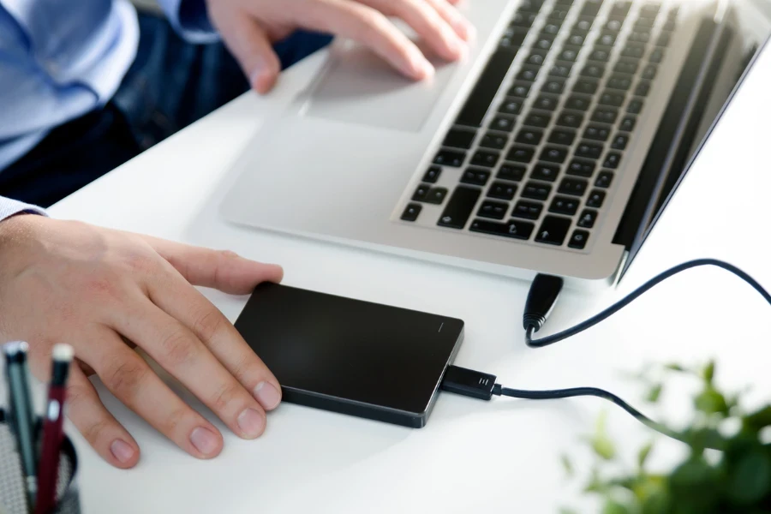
- viewer distance to the black keyboard key located at (486, 88): 79.7 cm.
- the black external hard drive actual length: 10.9 cm.
- estimated depth of the black external hard drive: 64.1 cm.
- Distance (the black keyboard key located at (486, 88), the black external hard drive located at (350, 351)): 23.5 cm.
